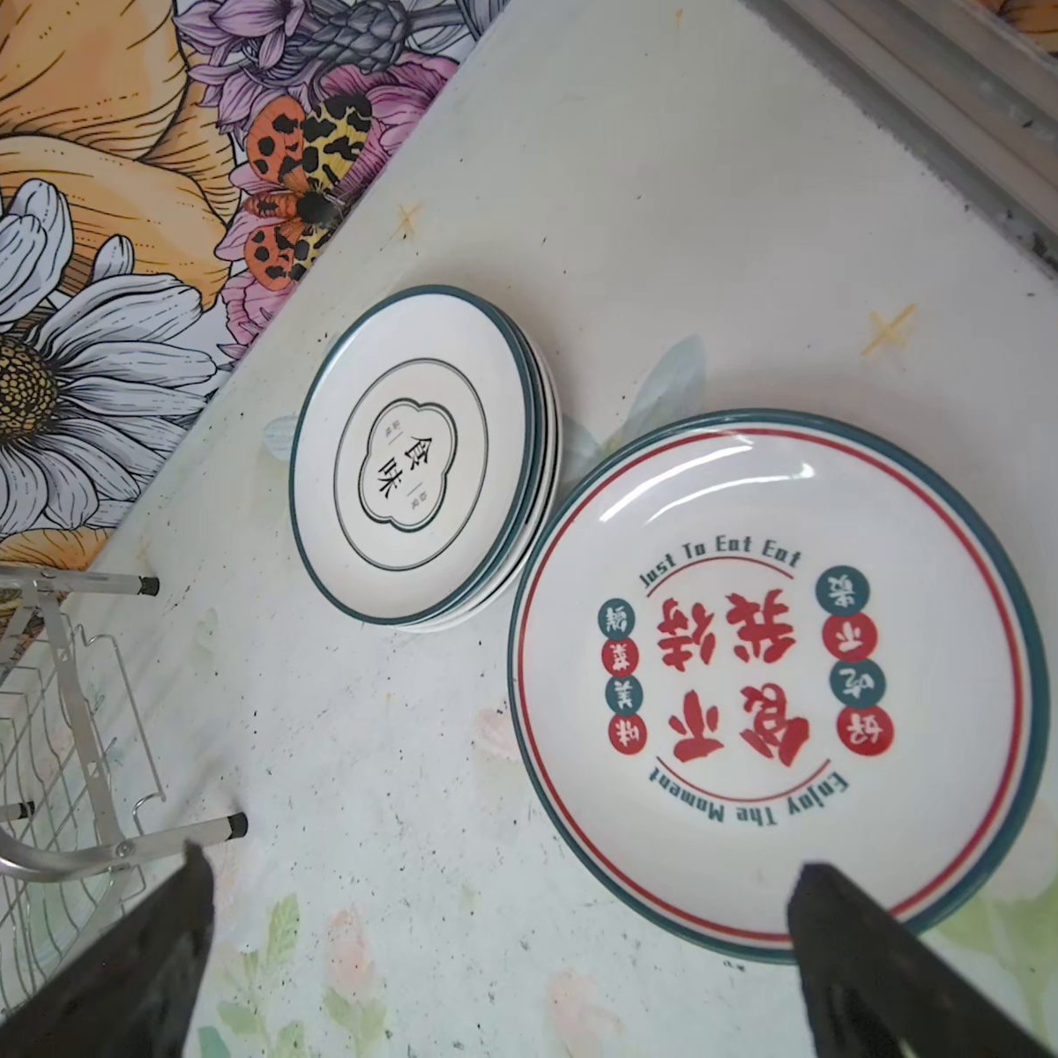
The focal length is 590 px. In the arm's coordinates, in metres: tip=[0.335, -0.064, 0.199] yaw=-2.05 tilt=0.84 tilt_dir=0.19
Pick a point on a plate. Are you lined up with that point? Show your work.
Plate: at (780, 681)
Where the gripper would land if lowered straight down: (750, 751)
Offset right in the image: about 0.013 m
Offset up in the image: about 0.026 m
Image right, in the arm's axes = (cos(yaw), sin(yaw)) = (cos(-2.05), sin(-2.05)) = (-0.461, -0.887)
Image up, in the arm's axes = (-sin(yaw), cos(yaw)) = (0.887, -0.461)
Move = offset right * image right + offset up * image up = 0.013 * (-0.461, -0.887) + 0.026 * (0.887, -0.461) = (0.017, -0.024) m
Target = tip + move = (0.335, -0.064) + (0.017, -0.024) = (0.352, -0.088) m
Length of the move = sqrt(0.017^2 + (-0.024)^2) = 0.029 m
Lined up (within 0.02 m)? 0.029 >= 0.02, so no
